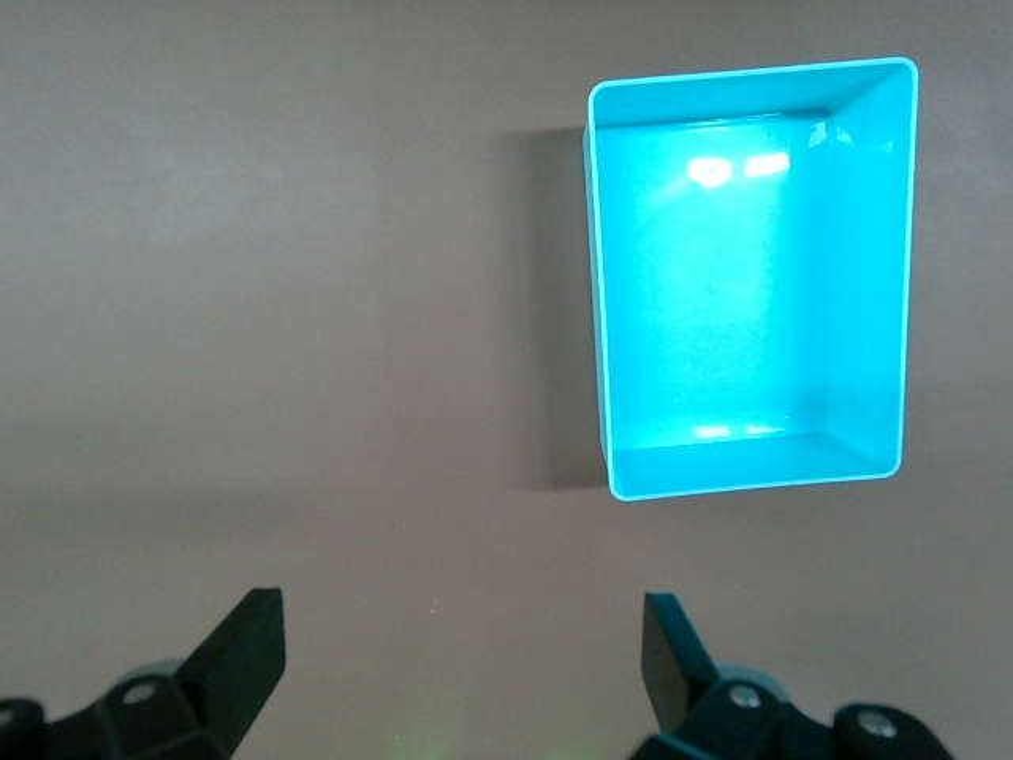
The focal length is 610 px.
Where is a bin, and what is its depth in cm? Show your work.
Position in the image: (600, 285)
Opposite edges: (749, 70), (771, 486)
Apparent span = sqrt((771 - 749)^2 + (486 - 70)^2) = 417 px
Physical span: about 32.2 cm
Depth = focal length * physical span / apparent span = 610 * 32.2 / 417 = 47.1 cm
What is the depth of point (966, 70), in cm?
53.3
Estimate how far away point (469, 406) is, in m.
0.584
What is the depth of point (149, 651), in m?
0.630
